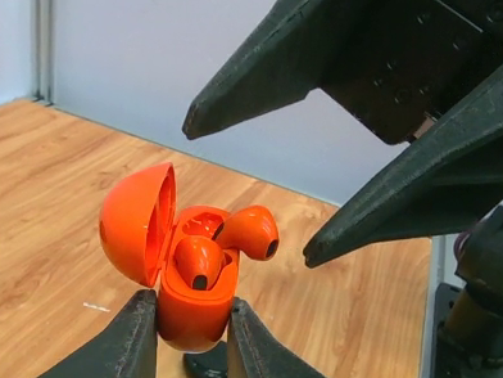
[request] In the real world, how wide is the orange earbud at x=248, y=229?
[reply] The span of the orange earbud at x=248, y=229 from edge to edge is 0.6 inches.
[request] Straight-line distance, the orange earbud at x=248, y=229 to the open charging case at x=189, y=297?
[reply] Measured point to point, the orange earbud at x=248, y=229 and the open charging case at x=189, y=297 are 1.0 inches apart.
